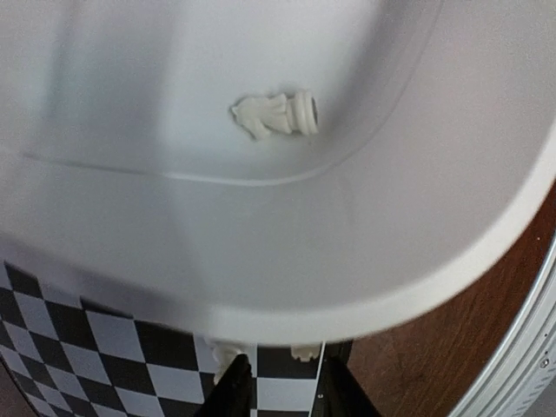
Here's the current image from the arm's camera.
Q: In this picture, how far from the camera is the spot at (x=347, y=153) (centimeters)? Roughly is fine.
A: 10 cm
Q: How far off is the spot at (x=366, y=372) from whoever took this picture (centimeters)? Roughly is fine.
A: 16 cm
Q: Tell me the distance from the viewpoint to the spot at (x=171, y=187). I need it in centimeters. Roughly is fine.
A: 9 cm
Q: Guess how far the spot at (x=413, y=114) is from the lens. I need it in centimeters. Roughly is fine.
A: 8 cm
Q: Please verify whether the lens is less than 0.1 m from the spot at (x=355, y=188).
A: yes
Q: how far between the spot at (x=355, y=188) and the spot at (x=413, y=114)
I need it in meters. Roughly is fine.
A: 0.03 m
